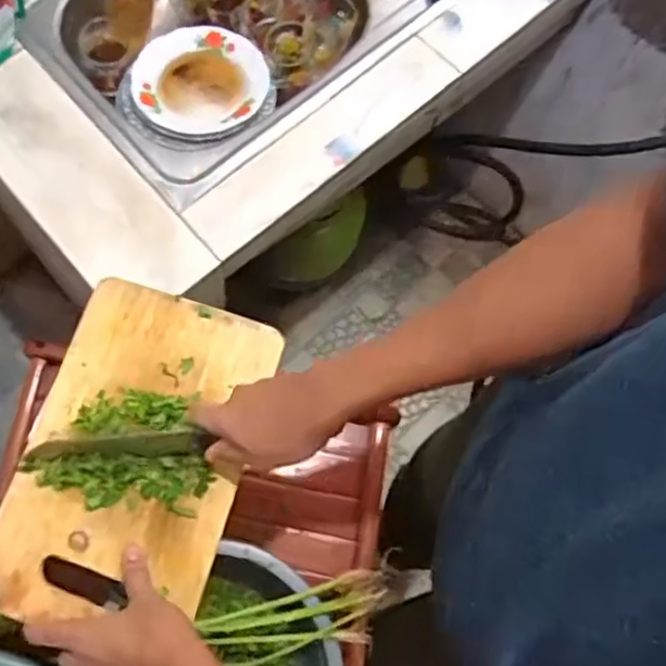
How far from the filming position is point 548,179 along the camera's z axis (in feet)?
4.571

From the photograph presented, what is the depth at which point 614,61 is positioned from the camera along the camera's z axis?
1115 millimetres

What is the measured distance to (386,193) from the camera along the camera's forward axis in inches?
55.91

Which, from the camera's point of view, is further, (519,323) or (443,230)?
(443,230)

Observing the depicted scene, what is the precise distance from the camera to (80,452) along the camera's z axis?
1.826 feet

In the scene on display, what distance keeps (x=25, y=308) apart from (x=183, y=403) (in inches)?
35.43

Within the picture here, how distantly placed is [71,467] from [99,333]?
0.392ft

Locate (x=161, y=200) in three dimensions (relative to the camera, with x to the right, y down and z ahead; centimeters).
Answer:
(-20.0, -15.4, 76.6)

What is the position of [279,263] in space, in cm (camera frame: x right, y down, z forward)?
(-11.3, -14.3, 138.1)

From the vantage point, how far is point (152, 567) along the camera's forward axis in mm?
545

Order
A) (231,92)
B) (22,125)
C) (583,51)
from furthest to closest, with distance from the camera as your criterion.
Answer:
1. (583,51)
2. (231,92)
3. (22,125)

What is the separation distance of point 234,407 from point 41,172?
42.2 cm

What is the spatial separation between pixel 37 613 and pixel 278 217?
47.5 cm

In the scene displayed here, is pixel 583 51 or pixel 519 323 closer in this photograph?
pixel 519 323

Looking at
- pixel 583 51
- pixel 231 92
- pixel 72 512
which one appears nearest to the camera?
pixel 72 512

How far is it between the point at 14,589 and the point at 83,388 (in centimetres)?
17.0

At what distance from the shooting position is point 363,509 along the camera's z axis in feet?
2.604

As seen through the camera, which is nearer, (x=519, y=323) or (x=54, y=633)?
(x=519, y=323)

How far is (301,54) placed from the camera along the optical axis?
901 mm

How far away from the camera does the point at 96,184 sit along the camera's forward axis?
2.489 feet

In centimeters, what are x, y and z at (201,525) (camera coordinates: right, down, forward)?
(-11.1, 15.8, 56.7)

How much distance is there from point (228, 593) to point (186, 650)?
0.899 ft

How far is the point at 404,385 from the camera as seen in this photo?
18.12 inches
